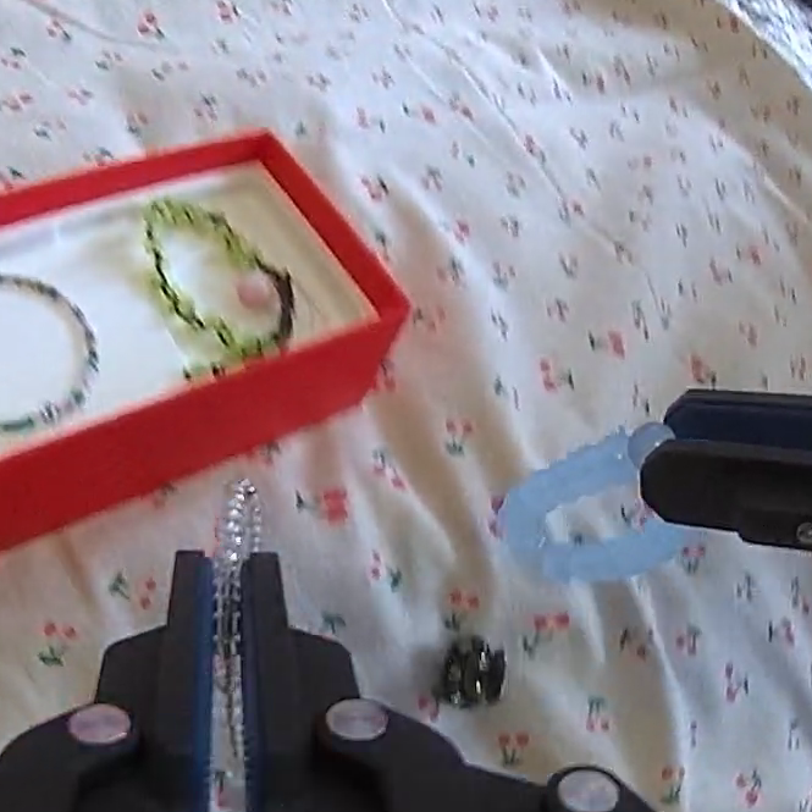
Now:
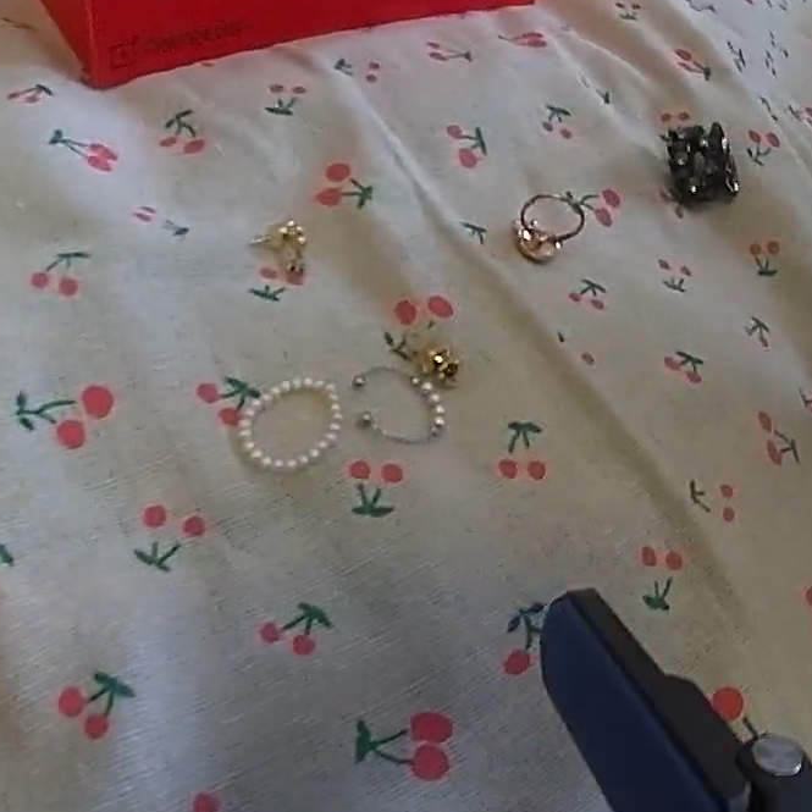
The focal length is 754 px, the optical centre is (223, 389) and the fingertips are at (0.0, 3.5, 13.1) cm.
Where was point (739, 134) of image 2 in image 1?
[522, 624]
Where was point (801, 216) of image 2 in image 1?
[560, 711]
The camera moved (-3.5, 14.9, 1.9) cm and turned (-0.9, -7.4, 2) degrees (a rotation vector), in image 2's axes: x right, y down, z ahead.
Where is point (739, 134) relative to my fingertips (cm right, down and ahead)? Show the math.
Same point in image 1: (522, 624)
Lens distortion: too large to triangulate
Depth ≈ 19.3 cm
Right of the camera ≈ 16.8 cm
Down from the camera ≈ -8.3 cm
From the fingertips = (right, down, depth) − fingertips = (16.8, -8.3, 19.3) − (0.0, 3.5, 13.1) = (16.8, -11.8, 6.2) cm
Between the fingers? no
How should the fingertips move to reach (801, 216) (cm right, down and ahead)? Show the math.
Same point in image 1: (560, 711)
Lens distortion: too large to triangulate
Depth ≈ 17.8 cm
Right of the camera ≈ 17.9 cm
Down from the camera ≈ -5.3 cm
From the fingertips = (right, down, depth) − fingertips = (17.9, -5.3, 17.8) − (0.0, 3.5, 13.1) = (17.9, -8.8, 4.7) cm
Between the fingers? no
